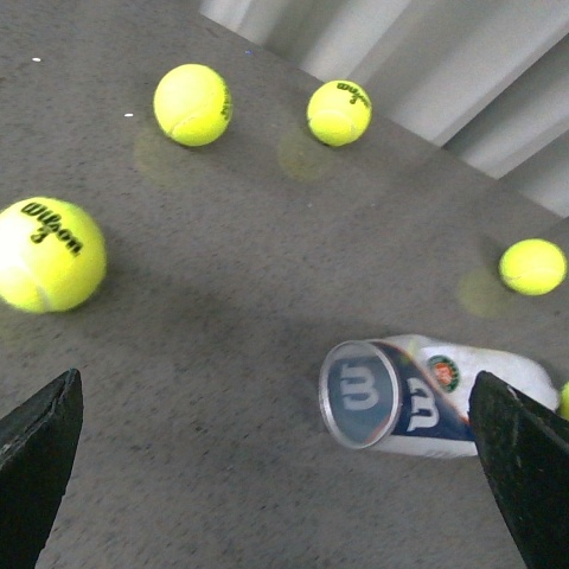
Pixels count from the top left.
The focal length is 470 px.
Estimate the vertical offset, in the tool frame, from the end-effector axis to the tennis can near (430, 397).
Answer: 15.2 cm down
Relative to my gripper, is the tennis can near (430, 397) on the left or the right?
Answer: right
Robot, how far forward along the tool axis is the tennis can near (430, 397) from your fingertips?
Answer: 16.2 cm
